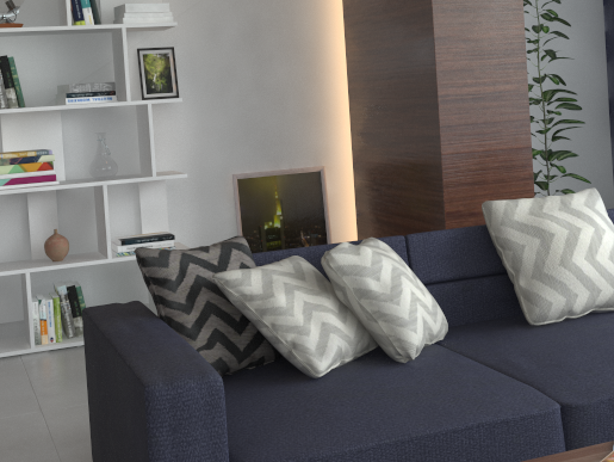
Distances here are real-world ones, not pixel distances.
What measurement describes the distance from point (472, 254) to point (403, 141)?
4.74ft

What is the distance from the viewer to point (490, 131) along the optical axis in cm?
459

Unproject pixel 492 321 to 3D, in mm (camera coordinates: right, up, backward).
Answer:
(611, -296, -3479)

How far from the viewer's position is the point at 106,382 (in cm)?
285

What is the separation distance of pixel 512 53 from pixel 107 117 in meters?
1.99

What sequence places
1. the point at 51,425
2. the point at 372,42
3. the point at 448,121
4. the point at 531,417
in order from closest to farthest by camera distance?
the point at 531,417
the point at 51,425
the point at 448,121
the point at 372,42

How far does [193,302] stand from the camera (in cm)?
298

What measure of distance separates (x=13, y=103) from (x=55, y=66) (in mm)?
348

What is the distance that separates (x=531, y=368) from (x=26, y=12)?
3.19 metres

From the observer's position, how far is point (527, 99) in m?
4.63

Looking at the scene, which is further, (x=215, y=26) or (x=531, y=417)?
(x=215, y=26)

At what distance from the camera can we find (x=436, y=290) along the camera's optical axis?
345 centimetres

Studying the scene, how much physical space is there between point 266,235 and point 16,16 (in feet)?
5.40

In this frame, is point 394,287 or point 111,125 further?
point 111,125

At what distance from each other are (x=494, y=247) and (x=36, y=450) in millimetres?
1628

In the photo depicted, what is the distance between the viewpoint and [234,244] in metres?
3.19

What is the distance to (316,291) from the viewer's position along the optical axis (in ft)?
10.0

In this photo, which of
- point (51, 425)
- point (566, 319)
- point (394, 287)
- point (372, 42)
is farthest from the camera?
point (372, 42)

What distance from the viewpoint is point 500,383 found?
2788mm

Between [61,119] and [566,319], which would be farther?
[61,119]

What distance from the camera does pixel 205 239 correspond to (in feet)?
17.7

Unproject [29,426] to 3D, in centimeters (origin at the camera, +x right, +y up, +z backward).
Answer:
(-96, -67, -381)

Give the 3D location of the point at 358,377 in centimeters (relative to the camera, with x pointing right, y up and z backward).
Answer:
(14, -39, -287)
